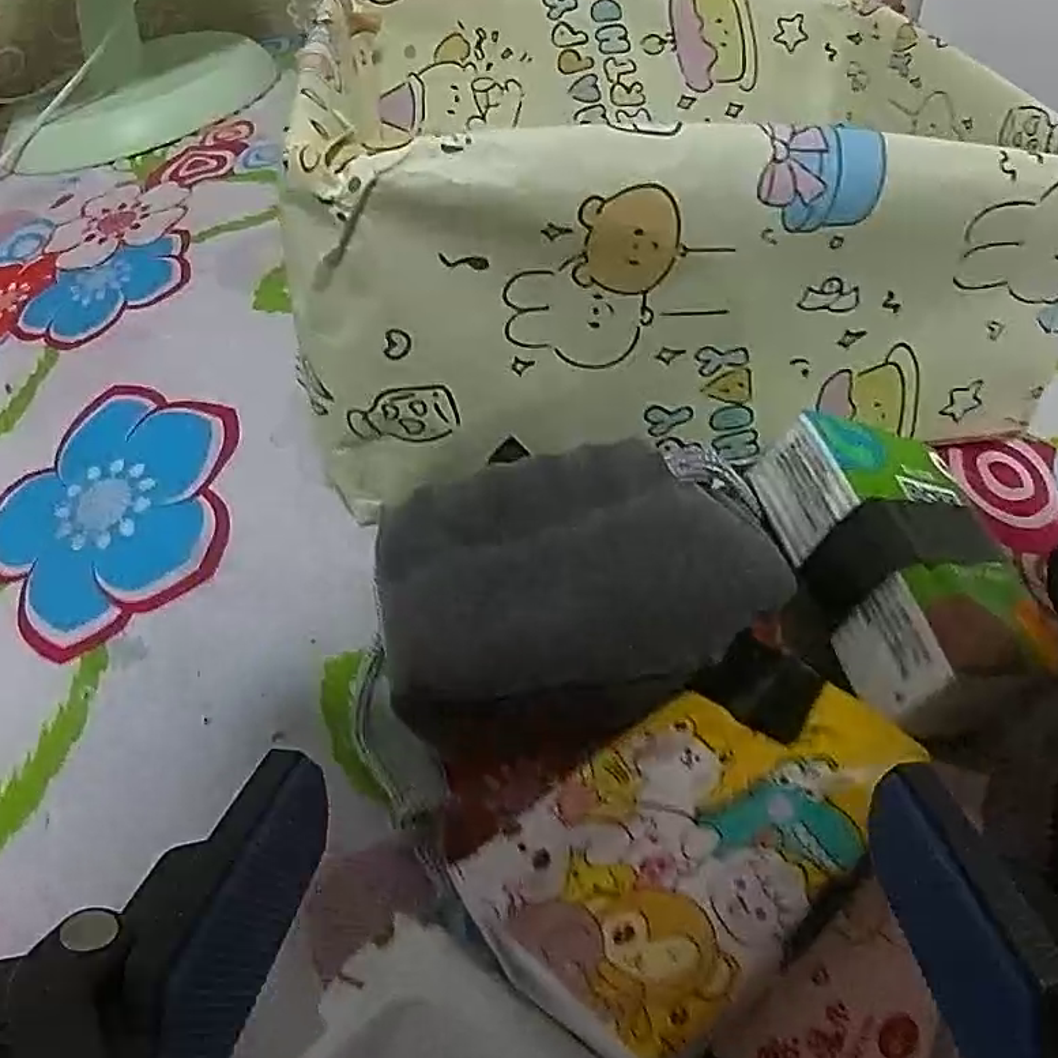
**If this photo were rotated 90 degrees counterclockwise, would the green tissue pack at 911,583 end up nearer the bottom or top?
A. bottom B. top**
B.

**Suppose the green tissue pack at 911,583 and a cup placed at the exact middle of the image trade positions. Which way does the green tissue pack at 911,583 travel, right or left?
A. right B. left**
B.

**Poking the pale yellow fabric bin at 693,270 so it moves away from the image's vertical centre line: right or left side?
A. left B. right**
A.

